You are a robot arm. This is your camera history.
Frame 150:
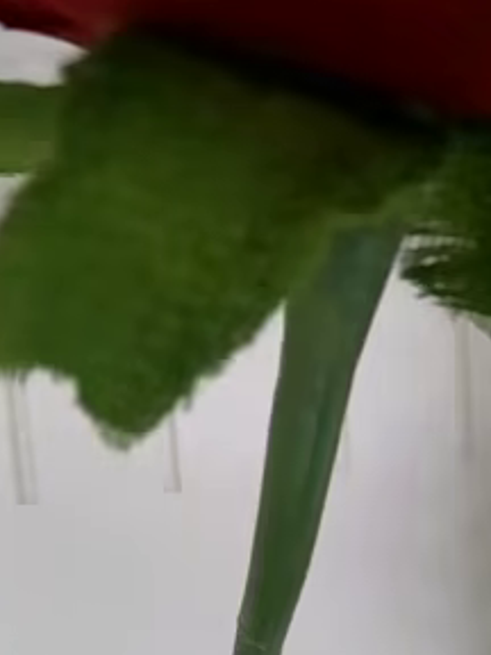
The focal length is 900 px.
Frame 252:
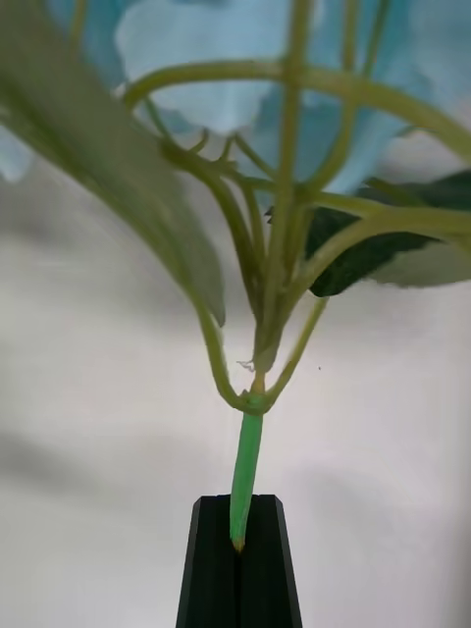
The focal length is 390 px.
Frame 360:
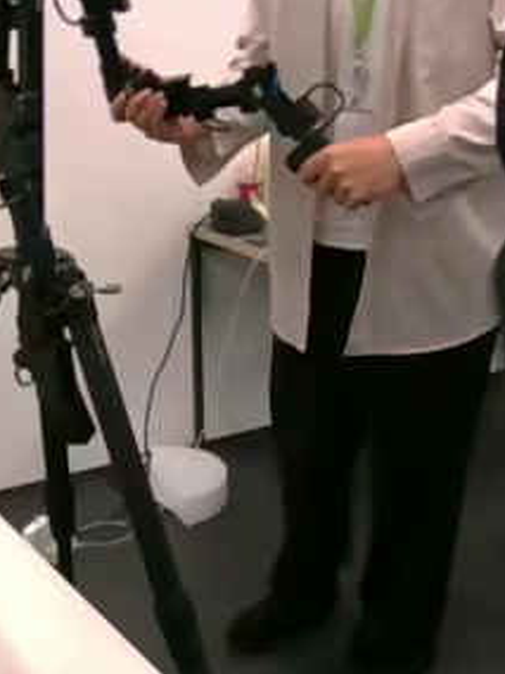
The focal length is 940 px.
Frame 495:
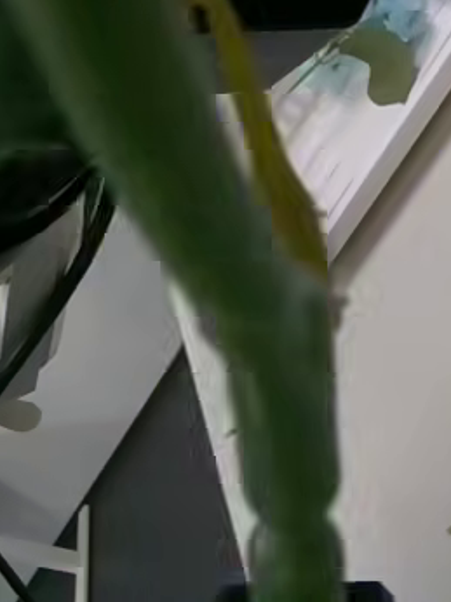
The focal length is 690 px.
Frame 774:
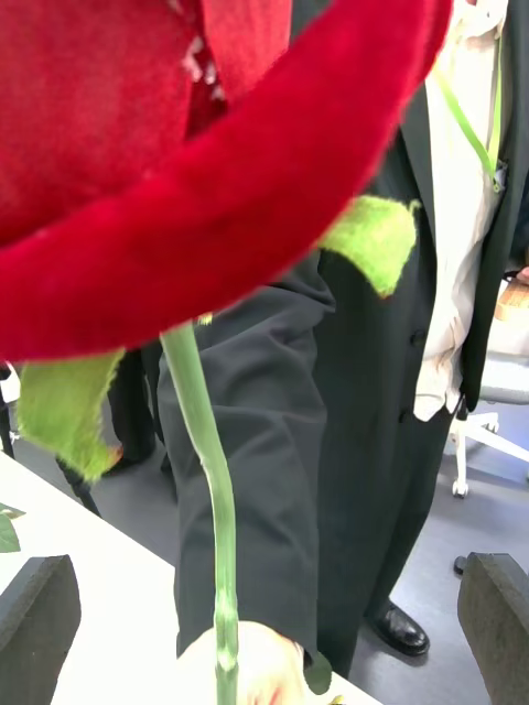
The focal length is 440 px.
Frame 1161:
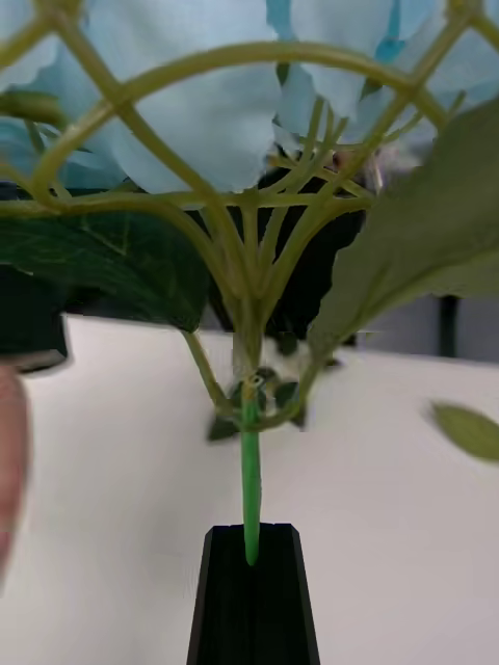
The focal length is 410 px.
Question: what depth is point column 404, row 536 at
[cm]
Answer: 31.6

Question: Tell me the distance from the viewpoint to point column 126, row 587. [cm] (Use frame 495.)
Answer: 266.0

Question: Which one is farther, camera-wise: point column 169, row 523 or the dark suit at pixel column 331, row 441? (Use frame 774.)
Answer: point column 169, row 523

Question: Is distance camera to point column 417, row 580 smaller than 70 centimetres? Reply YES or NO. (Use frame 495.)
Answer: YES.

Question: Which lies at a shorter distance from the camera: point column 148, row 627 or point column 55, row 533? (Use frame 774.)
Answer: point column 148, row 627

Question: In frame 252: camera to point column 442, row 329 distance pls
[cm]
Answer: 13.6

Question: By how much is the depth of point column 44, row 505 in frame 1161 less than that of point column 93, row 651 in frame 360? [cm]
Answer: 34.3

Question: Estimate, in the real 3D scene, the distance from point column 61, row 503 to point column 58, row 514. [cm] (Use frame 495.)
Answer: 5.9

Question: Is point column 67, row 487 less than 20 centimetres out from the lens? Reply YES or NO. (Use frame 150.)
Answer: NO.

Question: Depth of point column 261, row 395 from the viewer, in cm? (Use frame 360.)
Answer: 295.0

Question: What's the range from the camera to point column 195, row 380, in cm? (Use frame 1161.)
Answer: 47.0

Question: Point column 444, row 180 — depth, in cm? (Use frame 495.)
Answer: 53.8

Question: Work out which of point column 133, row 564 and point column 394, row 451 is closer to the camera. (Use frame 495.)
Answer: point column 394, row 451

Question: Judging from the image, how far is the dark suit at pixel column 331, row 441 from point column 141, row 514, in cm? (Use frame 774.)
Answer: 130.6

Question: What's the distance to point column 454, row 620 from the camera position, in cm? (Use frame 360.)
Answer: 201.6

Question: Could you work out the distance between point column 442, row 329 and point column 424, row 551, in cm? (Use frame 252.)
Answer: 9.7

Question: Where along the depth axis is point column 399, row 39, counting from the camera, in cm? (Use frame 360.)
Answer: 128.1

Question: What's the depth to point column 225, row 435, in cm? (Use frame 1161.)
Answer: 40.9

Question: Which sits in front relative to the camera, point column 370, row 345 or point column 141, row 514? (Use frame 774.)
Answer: point column 370, row 345

